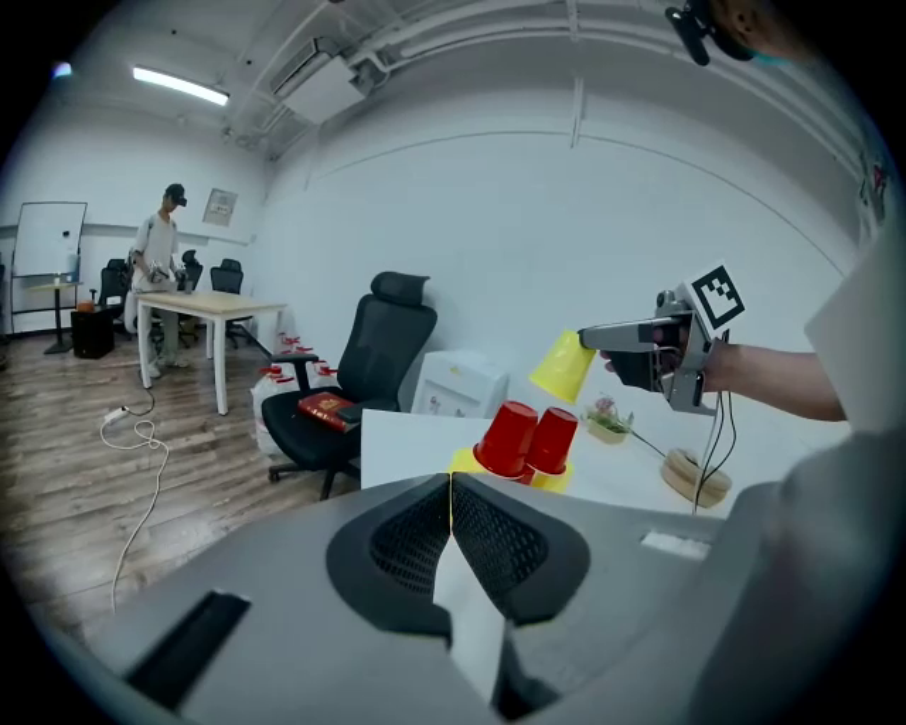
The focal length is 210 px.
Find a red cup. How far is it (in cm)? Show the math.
Pixel: (501, 452)
Opposite edges: (488, 428), (529, 449)
Size in the image = √((529 − 488)² + (449 − 428)²) = 46 px
Actual size ≈ 5.6 cm
Depth = focal length × actual size / size in the image = 210 × 5.6 / 46 = 25.6 cm
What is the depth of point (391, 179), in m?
1.241
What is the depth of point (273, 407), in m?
0.800
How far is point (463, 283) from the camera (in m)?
1.071
